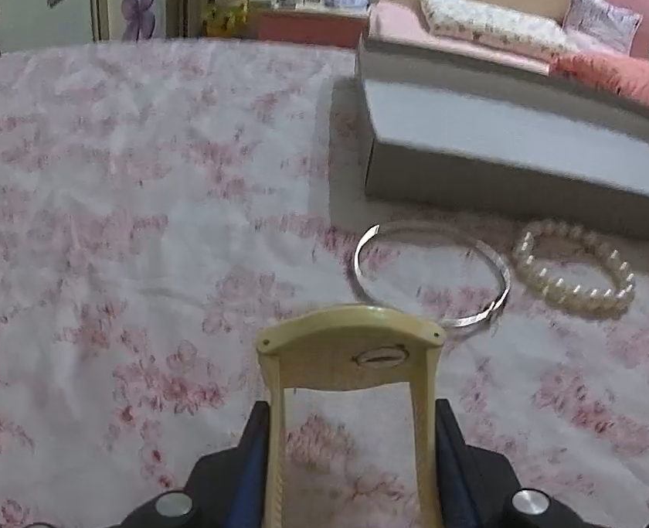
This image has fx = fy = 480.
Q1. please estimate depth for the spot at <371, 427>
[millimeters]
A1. I'd say 149 millimeters.

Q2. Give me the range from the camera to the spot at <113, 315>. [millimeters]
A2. Roughly 173 millimeters from the viewpoint.

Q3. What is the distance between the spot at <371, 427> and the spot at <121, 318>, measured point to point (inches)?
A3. Best guess: 4.0 inches.

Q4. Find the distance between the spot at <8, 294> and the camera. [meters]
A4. That's 0.174 meters.

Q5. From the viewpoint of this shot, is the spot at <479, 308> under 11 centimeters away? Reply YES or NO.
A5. NO.

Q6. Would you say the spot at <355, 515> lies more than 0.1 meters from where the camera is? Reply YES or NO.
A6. YES.

